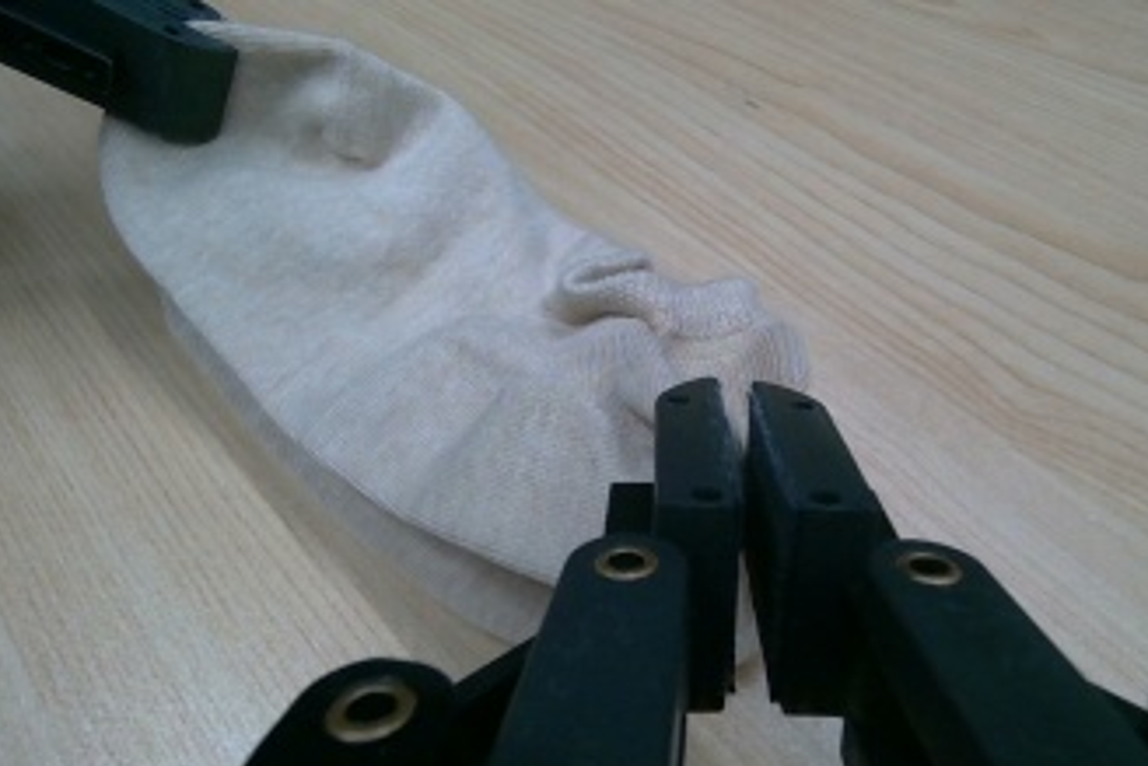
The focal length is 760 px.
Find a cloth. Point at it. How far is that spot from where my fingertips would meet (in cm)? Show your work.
Where the fingertips would meet: at (730, 477), depth ≈ 11.2 cm
Cloth: at (442, 344), depth ≈ 13.7 cm
Ahead = object depth - fingertip depth = 13.7 - 11.2 = 2.5 cm
Right of the fingertips ≈ -5.0 cm
Down from the fingertips ≈ -2.2 cm
Distance = √(ahead² + right² + down²) = √(2.5² + (-5.0)² + (-2.2)²) = 6.0 cm
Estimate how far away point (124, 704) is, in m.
0.13
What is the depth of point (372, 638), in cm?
13.7
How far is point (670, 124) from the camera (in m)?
0.24
